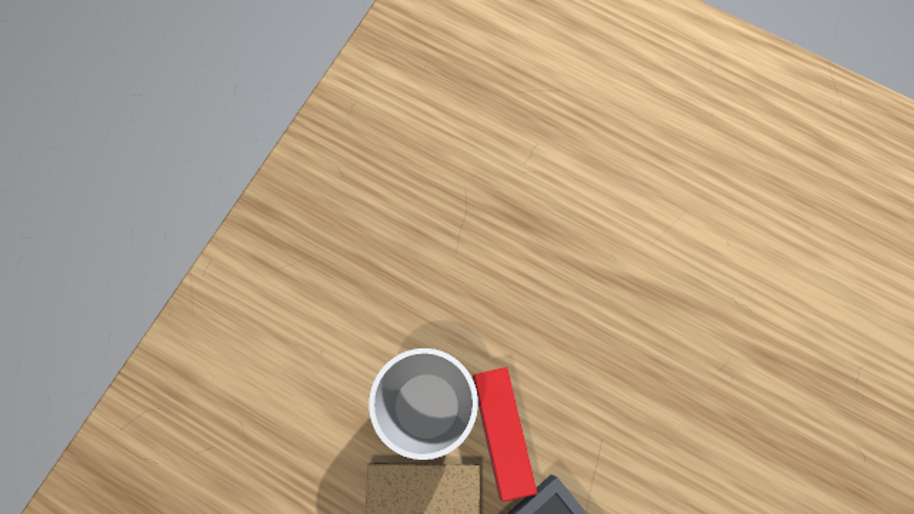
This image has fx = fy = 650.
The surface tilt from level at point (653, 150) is 0°.
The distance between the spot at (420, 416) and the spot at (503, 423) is 5 cm.
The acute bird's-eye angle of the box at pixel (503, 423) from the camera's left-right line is 78°.
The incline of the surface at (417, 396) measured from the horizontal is 0°.
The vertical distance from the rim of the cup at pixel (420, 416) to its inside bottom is 5 cm.
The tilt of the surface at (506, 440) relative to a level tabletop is 0°.
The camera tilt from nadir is 15°.
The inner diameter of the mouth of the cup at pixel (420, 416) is 5 cm.
